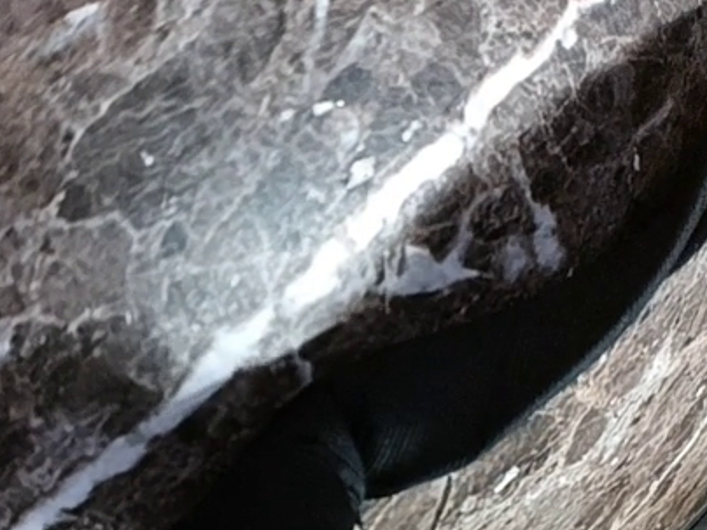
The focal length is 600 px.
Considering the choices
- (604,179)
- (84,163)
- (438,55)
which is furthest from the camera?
(604,179)

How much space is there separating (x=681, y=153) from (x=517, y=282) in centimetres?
6.0

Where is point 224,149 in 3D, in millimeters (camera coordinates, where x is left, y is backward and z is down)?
(17, -77, -15)

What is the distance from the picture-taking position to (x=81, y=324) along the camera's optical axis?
2.92 inches

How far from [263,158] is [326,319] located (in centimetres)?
2.8

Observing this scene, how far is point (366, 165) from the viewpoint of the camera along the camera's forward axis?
0.290ft

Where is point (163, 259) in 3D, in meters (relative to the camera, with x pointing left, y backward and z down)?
(0.025, -0.078, -0.001)

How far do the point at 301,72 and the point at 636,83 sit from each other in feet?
0.25

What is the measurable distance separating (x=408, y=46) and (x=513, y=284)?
0.05 metres

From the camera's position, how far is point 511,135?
0.331 ft

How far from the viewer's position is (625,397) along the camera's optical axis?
15.4 centimetres

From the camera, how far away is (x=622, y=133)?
0.12 m

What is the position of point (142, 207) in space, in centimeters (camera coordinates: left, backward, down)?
(2.7, -7.4, -0.8)

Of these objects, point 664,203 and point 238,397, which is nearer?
point 238,397

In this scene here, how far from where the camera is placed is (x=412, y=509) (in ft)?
0.40

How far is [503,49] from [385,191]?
0.03m

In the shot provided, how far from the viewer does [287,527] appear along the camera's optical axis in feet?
0.26

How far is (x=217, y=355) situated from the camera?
8.6 cm

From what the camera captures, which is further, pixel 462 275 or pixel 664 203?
pixel 664 203

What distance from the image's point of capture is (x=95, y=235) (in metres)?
0.07

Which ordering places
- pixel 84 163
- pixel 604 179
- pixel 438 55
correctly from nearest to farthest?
1. pixel 84 163
2. pixel 438 55
3. pixel 604 179

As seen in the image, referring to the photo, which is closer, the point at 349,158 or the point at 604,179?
the point at 349,158

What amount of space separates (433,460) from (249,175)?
0.193ft
